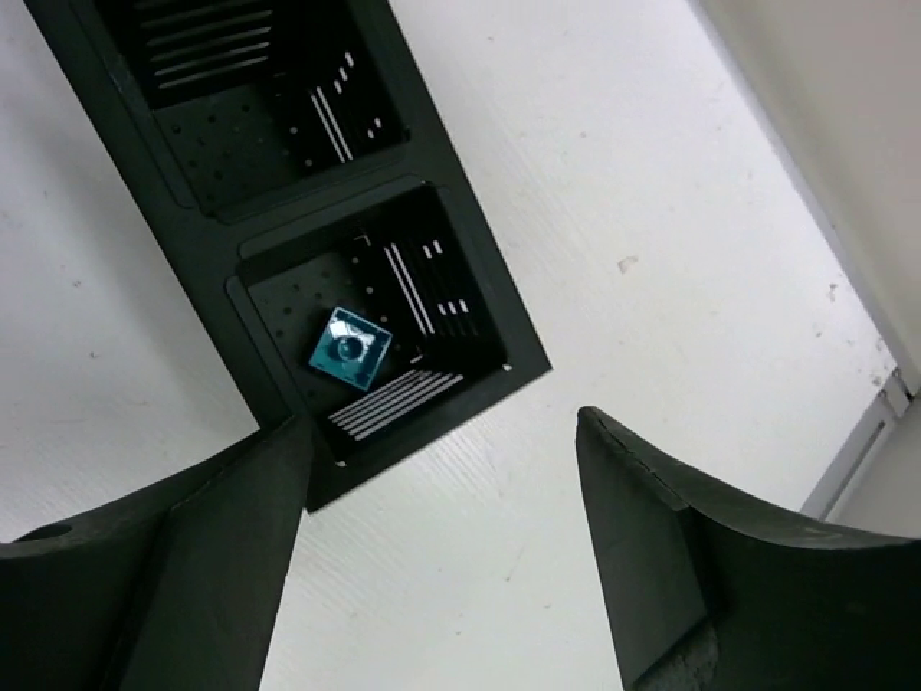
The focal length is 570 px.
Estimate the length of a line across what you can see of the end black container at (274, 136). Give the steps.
Real size ~ 10.5 cm
Opposite edges: (167, 257), (434, 109)
Apparent size = sqrt((434 - 167)**2 + (257 - 109)**2) = 305 px
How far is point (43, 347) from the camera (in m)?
0.270
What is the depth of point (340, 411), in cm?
27.3
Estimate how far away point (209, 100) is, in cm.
27.7
